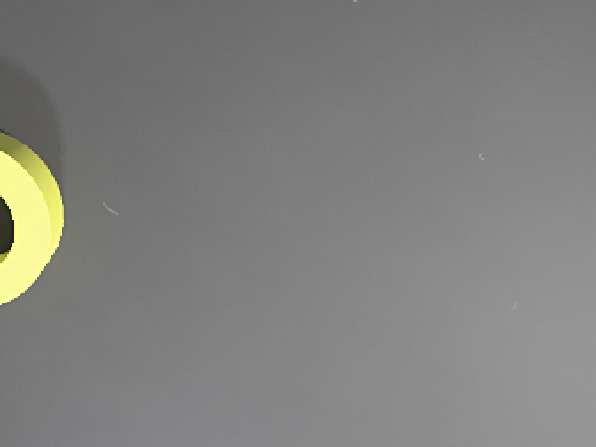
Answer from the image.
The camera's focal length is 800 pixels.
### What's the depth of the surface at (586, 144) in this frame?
The camera is 264 millimetres from the surface at (586, 144).

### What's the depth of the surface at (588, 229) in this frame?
The camera is 272 millimetres from the surface at (588, 229).

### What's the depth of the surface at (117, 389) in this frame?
The camera is 274 millimetres from the surface at (117, 389).

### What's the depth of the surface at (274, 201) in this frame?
The camera is 260 millimetres from the surface at (274, 201).

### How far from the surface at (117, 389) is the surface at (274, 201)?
Around 87 millimetres.

